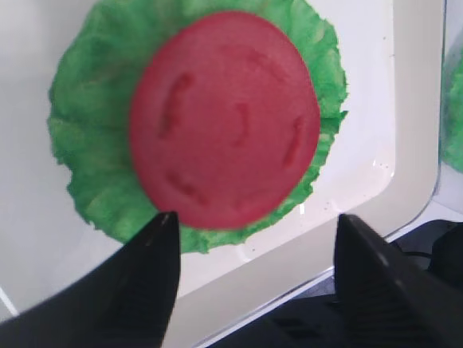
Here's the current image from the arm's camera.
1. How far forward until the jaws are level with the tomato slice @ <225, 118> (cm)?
2.7
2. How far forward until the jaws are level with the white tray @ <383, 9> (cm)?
10.8
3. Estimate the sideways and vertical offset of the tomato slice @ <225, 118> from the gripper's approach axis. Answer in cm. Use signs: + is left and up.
[+1.1, +2.7]
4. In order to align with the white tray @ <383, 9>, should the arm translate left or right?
right
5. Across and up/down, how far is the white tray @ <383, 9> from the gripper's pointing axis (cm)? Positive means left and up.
[-6.5, +5.8]
